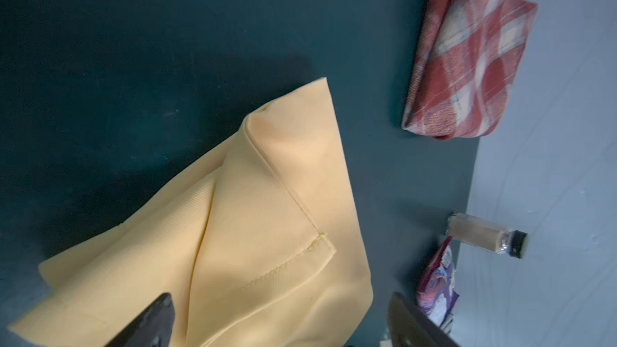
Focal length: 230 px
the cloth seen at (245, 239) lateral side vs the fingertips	left
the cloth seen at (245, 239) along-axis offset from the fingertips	5 cm
